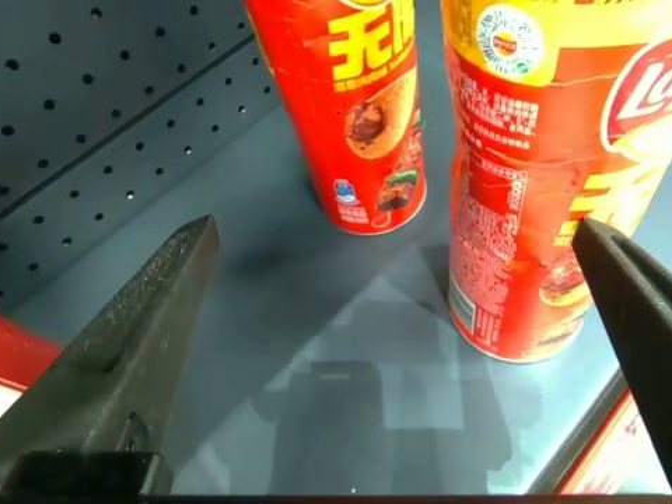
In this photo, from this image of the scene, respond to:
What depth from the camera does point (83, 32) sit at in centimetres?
24.4

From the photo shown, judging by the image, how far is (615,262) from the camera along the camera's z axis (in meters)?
0.10

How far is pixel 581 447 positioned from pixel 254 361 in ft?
0.53

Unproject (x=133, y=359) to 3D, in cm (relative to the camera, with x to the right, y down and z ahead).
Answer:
(-3.5, 1.9, 8.1)

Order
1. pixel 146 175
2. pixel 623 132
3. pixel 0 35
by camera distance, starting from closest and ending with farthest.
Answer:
pixel 623 132 → pixel 0 35 → pixel 146 175

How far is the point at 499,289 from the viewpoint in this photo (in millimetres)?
164

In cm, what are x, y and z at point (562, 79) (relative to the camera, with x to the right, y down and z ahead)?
(4.5, -3.4, 8.8)

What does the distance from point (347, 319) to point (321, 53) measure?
0.14 meters

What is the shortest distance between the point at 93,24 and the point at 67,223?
0.388 feet

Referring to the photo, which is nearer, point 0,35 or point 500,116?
point 500,116

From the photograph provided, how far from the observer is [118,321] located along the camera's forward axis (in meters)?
0.09

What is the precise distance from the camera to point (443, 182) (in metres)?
0.29

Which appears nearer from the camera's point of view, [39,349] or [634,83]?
[634,83]

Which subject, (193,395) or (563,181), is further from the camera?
(193,395)

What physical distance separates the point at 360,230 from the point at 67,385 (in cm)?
21.2

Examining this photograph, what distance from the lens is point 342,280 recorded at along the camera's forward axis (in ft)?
0.86

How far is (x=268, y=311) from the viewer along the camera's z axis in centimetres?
26.0

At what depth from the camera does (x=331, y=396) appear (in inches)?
8.96

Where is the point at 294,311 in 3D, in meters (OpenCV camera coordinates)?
(-0.023, 0.034, 0.257)

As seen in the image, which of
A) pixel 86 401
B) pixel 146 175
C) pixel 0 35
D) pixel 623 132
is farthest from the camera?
pixel 146 175

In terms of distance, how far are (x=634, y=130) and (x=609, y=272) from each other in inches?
1.27

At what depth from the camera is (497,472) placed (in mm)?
194

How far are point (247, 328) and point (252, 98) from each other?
0.17m
